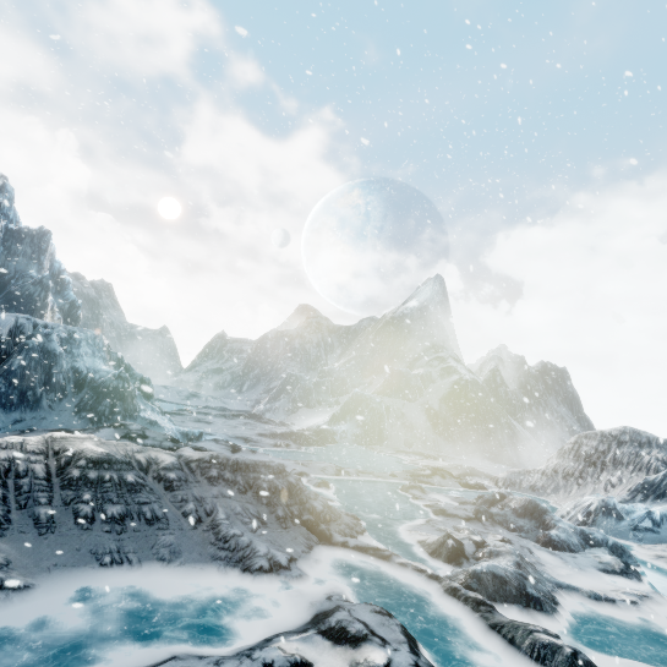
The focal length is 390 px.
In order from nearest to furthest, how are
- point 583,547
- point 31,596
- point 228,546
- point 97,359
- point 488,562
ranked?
point 31,596 → point 228,546 → point 488,562 → point 583,547 → point 97,359

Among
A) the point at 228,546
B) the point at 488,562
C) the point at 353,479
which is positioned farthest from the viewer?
the point at 353,479

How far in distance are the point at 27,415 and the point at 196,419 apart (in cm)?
1729

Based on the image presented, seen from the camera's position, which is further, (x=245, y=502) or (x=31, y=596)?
(x=245, y=502)

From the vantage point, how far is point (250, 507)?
29.6 feet

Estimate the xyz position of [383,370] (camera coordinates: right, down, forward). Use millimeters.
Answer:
(8541, 6428, 66038)

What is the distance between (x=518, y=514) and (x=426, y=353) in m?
51.5

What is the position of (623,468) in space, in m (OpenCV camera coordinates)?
(17.25, 8.07, 23.03)

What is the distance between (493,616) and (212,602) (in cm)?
477

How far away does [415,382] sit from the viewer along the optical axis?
174ft

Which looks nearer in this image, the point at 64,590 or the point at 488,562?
the point at 64,590

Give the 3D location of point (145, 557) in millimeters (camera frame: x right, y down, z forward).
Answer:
(-3282, 3930, 6783)

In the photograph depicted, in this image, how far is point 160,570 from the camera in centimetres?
659

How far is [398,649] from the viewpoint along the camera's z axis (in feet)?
15.7

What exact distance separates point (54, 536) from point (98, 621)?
1957mm

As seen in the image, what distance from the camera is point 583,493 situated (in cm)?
2302

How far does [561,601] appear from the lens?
26.6 feet

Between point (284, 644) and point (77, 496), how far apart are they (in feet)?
16.7

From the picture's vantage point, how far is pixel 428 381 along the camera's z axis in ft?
182

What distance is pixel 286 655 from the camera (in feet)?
14.5

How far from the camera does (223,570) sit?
6.88 m

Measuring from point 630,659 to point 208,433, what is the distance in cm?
2279
